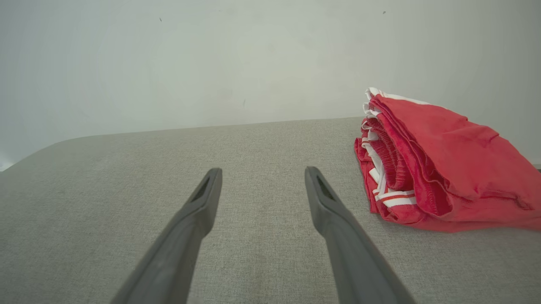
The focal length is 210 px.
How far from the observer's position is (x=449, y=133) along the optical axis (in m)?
0.216

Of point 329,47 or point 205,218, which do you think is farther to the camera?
point 329,47

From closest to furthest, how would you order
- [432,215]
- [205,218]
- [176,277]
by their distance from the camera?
[176,277], [205,218], [432,215]

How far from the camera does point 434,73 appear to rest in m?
0.558

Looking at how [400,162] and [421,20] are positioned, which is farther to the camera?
[421,20]

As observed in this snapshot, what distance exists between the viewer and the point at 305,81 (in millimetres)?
596

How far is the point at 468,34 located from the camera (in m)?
0.500

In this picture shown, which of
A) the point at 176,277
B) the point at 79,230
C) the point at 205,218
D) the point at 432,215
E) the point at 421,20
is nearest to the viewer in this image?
the point at 176,277

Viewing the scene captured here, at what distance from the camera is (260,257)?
0.665 ft

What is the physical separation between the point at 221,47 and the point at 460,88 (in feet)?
2.279

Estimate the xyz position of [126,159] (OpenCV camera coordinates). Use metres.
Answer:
(-0.262, -0.014, 0.371)

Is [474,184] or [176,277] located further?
[474,184]

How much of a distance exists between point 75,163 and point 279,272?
45.0 cm

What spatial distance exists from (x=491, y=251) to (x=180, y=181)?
0.366 meters

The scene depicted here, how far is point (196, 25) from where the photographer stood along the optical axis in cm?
53.9

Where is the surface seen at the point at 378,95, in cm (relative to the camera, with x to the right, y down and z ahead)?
(13.0, -8.6, 24.4)

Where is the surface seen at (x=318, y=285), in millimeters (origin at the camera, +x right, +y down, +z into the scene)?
(43, 104, 179)

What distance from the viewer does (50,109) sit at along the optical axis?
0.700m

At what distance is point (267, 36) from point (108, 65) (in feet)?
1.616

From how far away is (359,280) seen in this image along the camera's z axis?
5.9cm

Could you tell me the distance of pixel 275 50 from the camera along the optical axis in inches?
21.98

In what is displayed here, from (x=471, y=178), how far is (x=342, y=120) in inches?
11.28

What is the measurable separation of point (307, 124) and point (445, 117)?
244 mm
